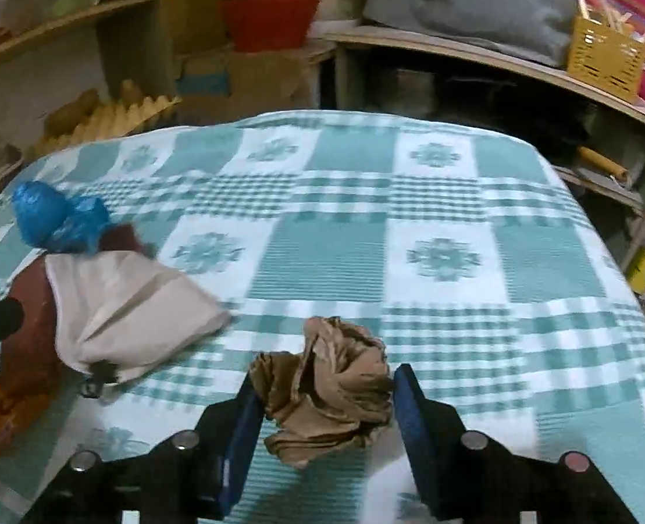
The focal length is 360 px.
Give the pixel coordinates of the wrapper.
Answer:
[18, 362]

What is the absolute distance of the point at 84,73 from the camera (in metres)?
0.669

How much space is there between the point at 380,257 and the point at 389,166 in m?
0.123

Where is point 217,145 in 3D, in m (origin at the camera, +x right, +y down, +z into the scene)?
(-0.110, -0.123, 0.352)

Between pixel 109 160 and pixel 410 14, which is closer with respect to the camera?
pixel 109 160

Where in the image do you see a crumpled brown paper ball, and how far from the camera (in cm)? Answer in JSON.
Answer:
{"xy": [327, 392], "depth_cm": 10.4}

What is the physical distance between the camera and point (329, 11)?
2.436 feet

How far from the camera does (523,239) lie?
9.21 inches

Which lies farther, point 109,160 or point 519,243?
point 109,160

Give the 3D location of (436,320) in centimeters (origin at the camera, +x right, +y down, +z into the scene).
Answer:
(6.3, 3.2, 18.8)

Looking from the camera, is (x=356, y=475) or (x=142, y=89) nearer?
(x=356, y=475)

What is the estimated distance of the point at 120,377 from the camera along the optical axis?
0.157 metres

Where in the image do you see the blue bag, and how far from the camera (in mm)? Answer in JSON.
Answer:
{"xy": [54, 217], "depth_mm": 168}

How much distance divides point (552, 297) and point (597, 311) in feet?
0.117

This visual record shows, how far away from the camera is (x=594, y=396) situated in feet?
0.462

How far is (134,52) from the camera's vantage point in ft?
2.130

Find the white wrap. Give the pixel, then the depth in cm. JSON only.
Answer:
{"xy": [129, 310], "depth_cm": 16.9}

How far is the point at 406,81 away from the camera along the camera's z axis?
70.5 centimetres

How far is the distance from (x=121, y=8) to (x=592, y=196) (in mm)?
1217

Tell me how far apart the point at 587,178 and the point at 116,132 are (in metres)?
0.951

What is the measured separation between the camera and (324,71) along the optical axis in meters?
0.653
